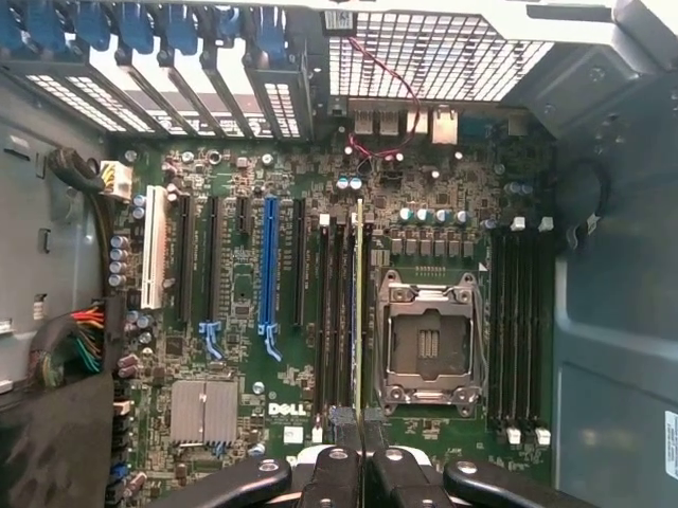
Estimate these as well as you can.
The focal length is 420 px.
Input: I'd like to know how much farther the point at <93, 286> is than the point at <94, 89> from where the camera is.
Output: Roughly 6.7 centimetres
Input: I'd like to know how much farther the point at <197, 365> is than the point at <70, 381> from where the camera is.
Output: Roughly 5.9 centimetres
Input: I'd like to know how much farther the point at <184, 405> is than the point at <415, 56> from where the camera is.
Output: Roughly 7.1 centimetres
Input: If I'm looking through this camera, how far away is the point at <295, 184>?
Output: Roughly 30.7 centimetres
